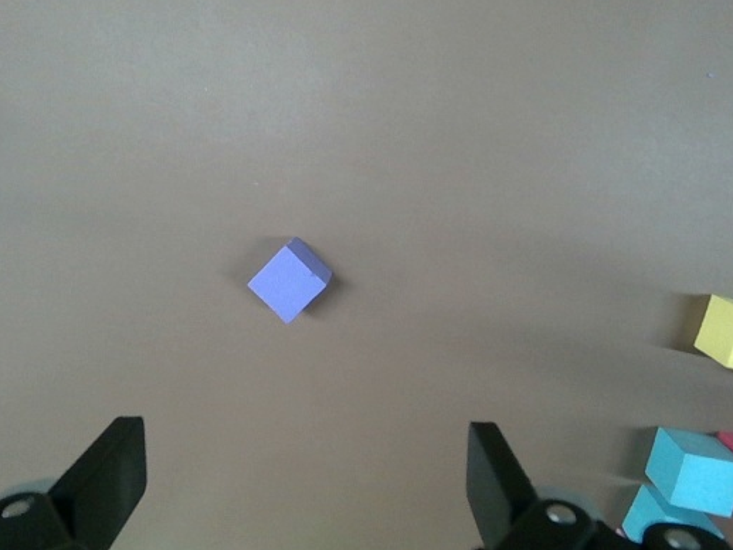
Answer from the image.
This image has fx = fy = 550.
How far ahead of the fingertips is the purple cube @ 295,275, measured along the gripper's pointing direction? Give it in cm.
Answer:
Approximately 39.5 centimeters
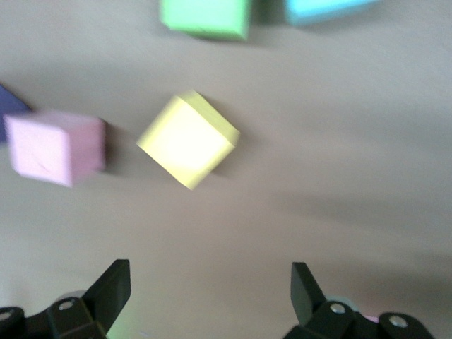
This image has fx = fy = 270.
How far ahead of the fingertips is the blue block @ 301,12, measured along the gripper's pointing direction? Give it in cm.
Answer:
Approximately 5.8 centimeters
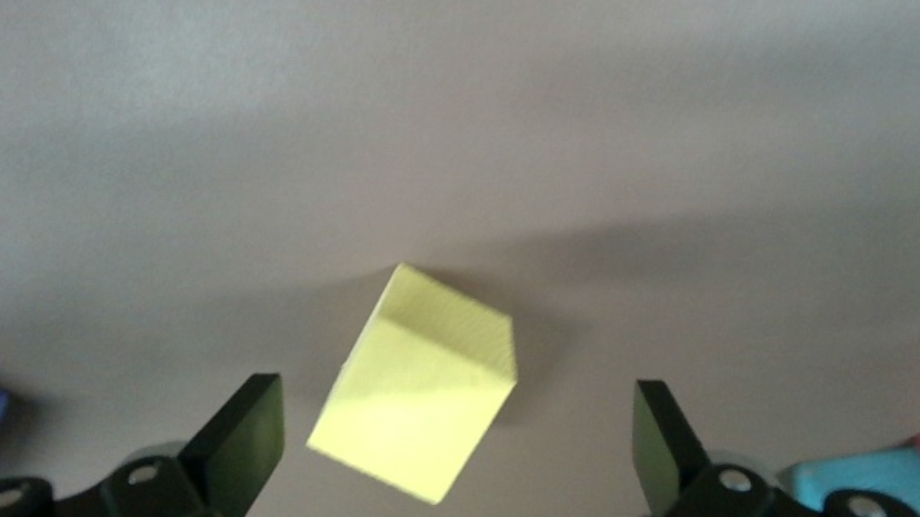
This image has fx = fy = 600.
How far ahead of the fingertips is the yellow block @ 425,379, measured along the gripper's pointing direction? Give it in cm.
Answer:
Approximately 6.3 centimeters
